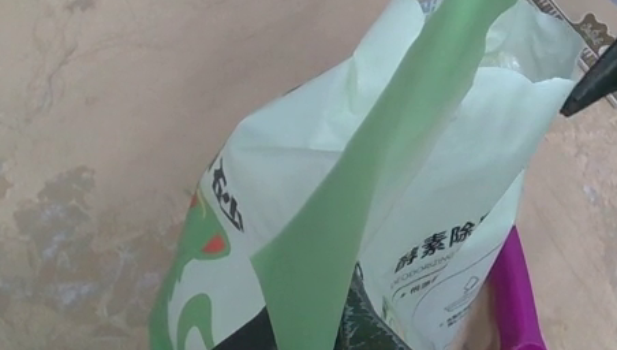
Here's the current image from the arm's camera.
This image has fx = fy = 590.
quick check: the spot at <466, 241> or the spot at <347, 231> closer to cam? the spot at <347, 231>
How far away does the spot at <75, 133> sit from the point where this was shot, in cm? ~43.2cm
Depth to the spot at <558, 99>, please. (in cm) ~21.7cm
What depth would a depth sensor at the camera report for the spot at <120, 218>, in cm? ~40.9cm
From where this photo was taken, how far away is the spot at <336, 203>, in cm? ~9.8cm
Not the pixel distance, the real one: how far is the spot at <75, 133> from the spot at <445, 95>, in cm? ~36.4cm
